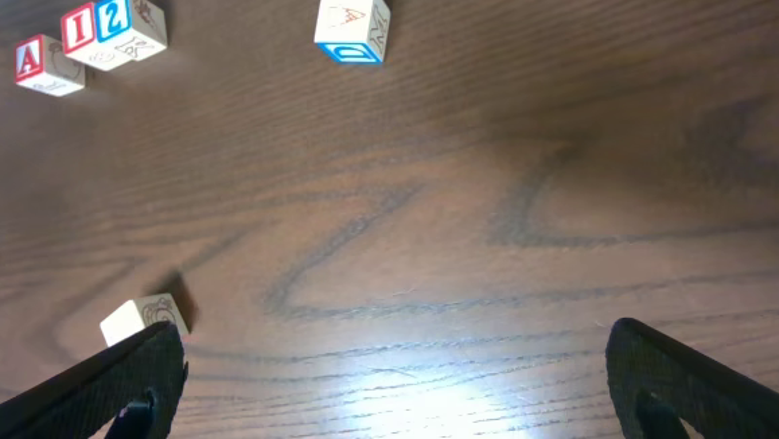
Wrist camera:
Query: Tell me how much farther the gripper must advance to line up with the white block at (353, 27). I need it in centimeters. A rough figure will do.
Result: 17 cm
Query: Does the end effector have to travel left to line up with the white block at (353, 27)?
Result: yep
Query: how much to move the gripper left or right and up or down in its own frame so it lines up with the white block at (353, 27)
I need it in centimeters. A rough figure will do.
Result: left: 2 cm, up: 6 cm
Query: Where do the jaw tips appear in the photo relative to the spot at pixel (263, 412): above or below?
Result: above
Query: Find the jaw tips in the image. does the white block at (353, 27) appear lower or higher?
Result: higher
